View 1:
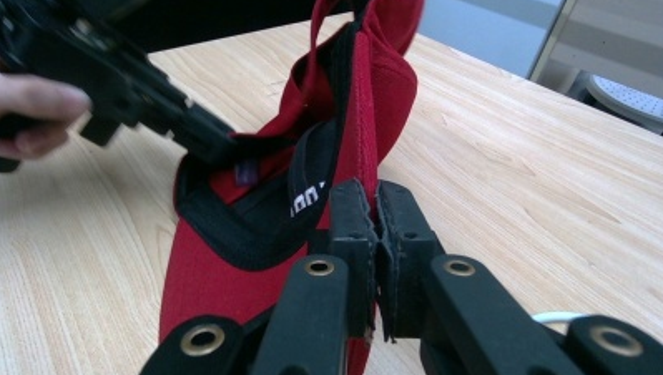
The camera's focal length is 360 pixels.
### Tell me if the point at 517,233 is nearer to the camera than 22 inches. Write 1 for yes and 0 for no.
1

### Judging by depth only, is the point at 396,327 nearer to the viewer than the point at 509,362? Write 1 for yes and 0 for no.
0

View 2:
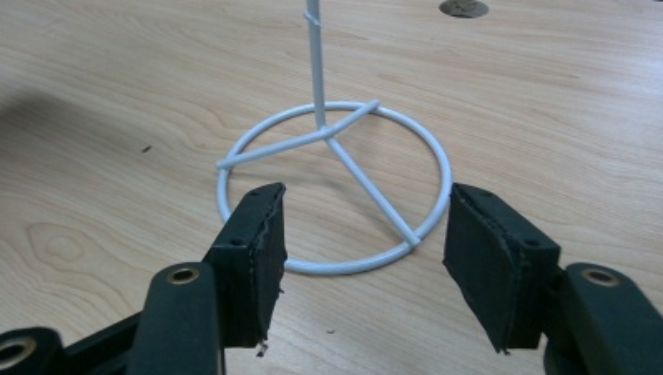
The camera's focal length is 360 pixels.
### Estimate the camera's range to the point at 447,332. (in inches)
~5.9 inches.

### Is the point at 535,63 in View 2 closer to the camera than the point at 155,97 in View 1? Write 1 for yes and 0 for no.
0

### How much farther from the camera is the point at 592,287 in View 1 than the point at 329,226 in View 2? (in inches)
1.7 inches.

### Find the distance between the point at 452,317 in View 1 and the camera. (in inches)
~2.4 inches.

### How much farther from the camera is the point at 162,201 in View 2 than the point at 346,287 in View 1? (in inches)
5.6 inches.

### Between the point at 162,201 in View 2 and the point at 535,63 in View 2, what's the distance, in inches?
~11.6 inches.

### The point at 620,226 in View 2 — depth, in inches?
~7.1 inches.

